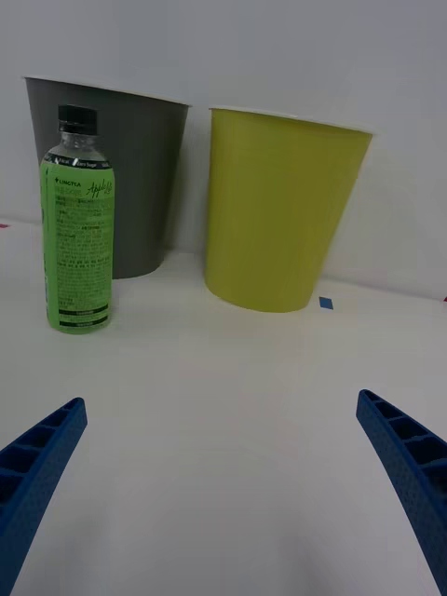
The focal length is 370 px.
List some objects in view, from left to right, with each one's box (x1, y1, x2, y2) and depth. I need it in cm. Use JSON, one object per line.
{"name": "dark gray bin", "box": [25, 77, 189, 278], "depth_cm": 41.1}
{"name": "green plastic bottle", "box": [40, 105, 115, 334], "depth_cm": 29.9}
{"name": "yellow bin", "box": [206, 108, 372, 312], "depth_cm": 40.0}

